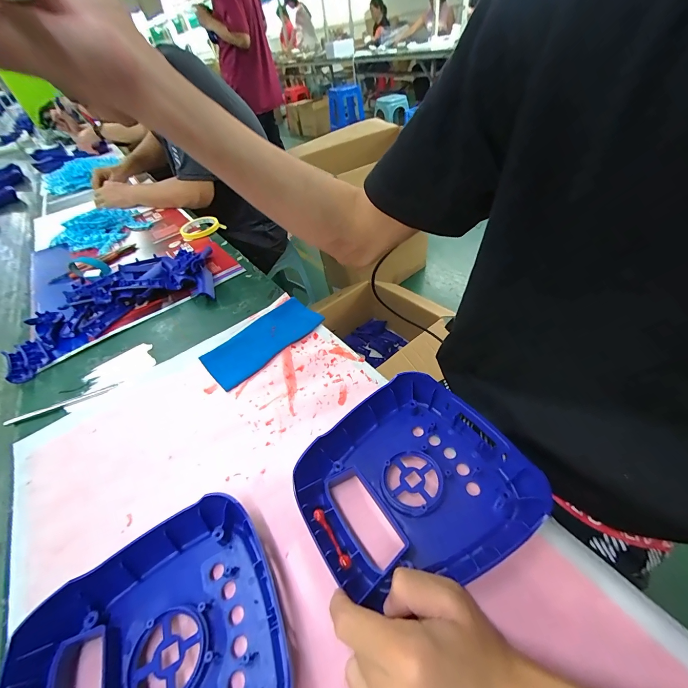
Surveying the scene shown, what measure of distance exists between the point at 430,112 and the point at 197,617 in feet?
1.369

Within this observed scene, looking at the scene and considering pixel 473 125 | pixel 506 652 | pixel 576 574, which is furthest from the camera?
pixel 576 574

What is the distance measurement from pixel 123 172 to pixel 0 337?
2.248 feet

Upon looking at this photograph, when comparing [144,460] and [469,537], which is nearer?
[469,537]

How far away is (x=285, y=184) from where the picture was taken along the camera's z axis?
28.7cm

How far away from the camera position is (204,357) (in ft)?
1.468

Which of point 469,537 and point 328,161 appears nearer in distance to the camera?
point 469,537

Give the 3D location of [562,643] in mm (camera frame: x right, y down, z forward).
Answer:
(142, 194, 203)

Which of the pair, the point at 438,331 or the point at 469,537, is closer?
the point at 469,537

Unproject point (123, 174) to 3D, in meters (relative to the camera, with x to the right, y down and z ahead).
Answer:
(-0.743, -0.572, 1.053)

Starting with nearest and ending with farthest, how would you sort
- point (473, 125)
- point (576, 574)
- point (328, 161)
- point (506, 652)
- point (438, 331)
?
point (506, 652) → point (473, 125) → point (576, 574) → point (438, 331) → point (328, 161)

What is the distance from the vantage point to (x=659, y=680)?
188mm

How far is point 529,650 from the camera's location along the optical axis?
20.1 centimetres

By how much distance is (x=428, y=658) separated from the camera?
0.155 meters

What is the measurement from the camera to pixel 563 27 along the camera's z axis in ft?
0.533

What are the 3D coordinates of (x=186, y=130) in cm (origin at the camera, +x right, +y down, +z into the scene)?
(-11.4, -15.5, 22.7)

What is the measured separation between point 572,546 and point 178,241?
2.847 ft

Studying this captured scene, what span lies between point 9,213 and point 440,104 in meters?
1.698

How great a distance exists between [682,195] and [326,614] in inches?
14.41

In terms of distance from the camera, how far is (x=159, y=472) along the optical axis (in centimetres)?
34.0

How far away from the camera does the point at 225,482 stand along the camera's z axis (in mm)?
322

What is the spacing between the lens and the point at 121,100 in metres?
0.199

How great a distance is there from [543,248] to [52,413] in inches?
23.95
